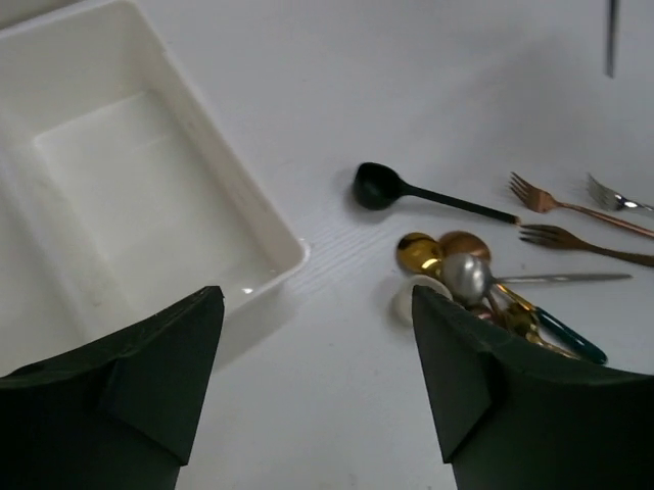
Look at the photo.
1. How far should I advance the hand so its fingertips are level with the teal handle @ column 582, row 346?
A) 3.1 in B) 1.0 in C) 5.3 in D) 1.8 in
A)
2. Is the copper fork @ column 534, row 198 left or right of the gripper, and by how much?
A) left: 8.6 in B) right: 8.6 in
B)
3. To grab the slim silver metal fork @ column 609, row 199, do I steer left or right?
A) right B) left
A)
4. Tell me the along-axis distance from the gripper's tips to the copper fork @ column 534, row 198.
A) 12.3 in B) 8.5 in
B)
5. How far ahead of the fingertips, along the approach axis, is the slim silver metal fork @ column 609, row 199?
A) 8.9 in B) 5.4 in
A)
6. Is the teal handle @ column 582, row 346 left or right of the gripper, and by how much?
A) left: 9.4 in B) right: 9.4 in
B)
